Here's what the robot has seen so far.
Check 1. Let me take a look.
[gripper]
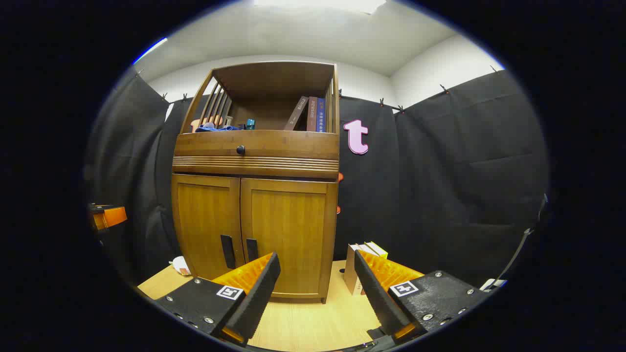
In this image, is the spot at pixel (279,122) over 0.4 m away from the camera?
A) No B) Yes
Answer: B) Yes
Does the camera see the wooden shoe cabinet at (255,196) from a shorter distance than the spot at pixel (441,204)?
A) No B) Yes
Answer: B) Yes
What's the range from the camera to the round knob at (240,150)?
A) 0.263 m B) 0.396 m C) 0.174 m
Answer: B) 0.396 m
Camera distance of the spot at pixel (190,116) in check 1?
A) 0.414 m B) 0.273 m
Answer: A) 0.414 m
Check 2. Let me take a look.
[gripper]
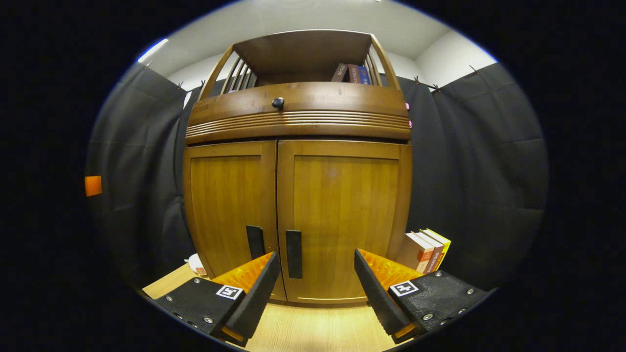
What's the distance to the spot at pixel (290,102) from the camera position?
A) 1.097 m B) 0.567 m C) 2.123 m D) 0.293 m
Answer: D) 0.293 m
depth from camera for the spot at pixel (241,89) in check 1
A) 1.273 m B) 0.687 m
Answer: B) 0.687 m
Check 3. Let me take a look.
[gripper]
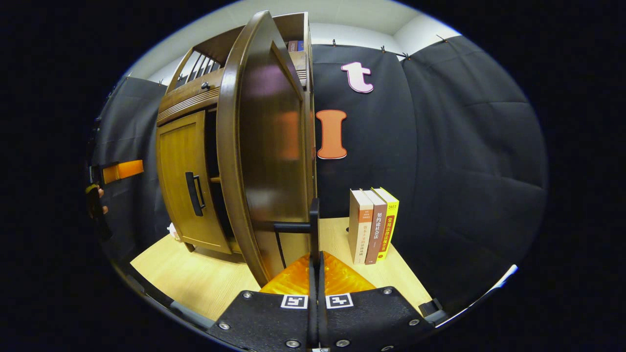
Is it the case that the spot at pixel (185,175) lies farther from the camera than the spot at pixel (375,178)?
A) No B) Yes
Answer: A) No
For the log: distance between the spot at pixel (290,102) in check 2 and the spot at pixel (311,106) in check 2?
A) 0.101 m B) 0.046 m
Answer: B) 0.046 m
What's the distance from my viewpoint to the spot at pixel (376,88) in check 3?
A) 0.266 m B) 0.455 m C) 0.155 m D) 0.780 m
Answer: D) 0.780 m
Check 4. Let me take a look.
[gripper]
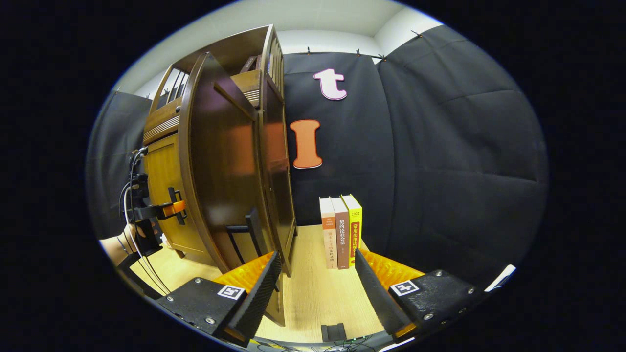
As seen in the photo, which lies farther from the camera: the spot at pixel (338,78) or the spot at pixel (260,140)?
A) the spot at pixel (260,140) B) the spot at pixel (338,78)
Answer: B) the spot at pixel (338,78)
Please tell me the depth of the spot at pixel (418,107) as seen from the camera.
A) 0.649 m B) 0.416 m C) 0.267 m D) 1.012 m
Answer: A) 0.649 m
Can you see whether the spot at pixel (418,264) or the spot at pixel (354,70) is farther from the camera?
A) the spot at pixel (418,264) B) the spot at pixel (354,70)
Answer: B) the spot at pixel (354,70)
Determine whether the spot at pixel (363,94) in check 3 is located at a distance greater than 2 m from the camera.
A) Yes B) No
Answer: B) No
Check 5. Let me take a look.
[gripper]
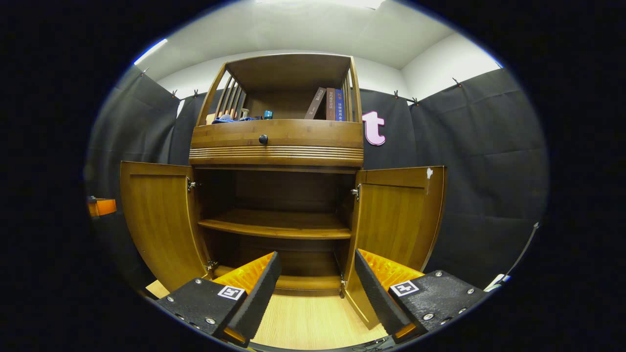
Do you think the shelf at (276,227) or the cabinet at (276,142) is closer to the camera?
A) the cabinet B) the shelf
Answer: A) the cabinet
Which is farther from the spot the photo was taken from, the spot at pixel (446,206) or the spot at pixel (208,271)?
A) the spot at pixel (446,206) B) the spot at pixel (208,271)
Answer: A) the spot at pixel (446,206)
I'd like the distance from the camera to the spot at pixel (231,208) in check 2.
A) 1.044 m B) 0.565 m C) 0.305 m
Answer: C) 0.305 m
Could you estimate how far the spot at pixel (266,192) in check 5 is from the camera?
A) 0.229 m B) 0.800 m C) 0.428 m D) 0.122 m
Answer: B) 0.800 m
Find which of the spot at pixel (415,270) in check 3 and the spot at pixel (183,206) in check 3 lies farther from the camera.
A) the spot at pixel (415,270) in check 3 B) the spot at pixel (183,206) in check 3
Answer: A) the spot at pixel (415,270) in check 3
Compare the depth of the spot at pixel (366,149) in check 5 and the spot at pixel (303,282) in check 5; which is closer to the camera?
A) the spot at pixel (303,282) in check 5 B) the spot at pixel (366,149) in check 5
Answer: A) the spot at pixel (303,282) in check 5
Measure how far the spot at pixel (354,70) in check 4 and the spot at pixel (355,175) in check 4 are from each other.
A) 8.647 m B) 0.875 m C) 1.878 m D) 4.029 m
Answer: B) 0.875 m
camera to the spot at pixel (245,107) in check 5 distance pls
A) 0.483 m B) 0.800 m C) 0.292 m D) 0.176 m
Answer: B) 0.800 m
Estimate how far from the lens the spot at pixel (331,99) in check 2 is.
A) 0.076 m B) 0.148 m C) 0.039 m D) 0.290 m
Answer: D) 0.290 m
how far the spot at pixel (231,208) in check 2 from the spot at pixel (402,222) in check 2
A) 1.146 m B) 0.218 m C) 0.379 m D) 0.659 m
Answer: C) 0.379 m
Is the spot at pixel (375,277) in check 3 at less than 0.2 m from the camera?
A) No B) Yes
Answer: A) No
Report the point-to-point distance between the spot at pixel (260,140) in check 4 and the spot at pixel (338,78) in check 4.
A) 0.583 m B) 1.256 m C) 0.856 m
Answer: C) 0.856 m
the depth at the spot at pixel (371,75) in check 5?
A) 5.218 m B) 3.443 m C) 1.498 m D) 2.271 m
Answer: C) 1.498 m
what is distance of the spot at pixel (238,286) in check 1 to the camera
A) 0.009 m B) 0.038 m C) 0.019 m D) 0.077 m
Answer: D) 0.077 m
